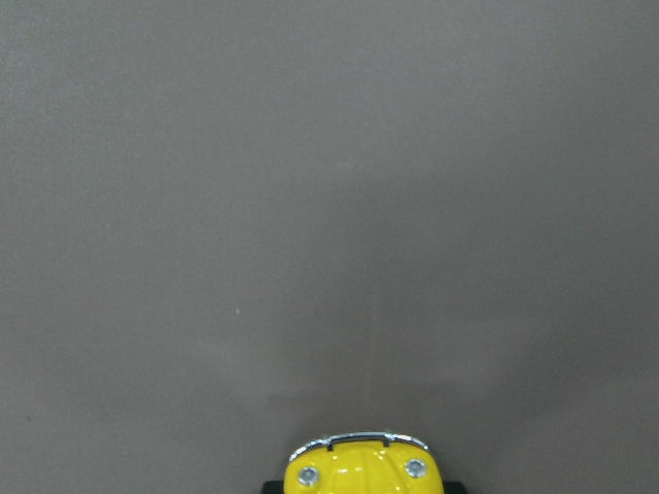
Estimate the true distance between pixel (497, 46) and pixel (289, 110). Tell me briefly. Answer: Best guess: 8.2 cm.
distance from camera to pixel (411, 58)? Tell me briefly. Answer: I'd say 17.7 cm.
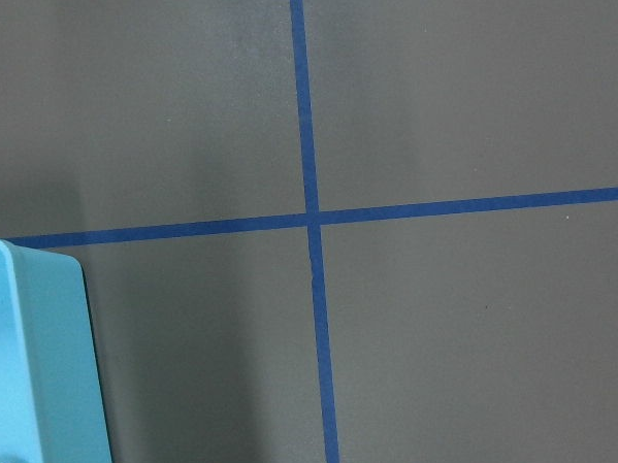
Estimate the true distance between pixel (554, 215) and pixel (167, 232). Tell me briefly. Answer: Best guess: 29.3 cm.
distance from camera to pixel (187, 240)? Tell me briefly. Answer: I'd say 36.0 cm.
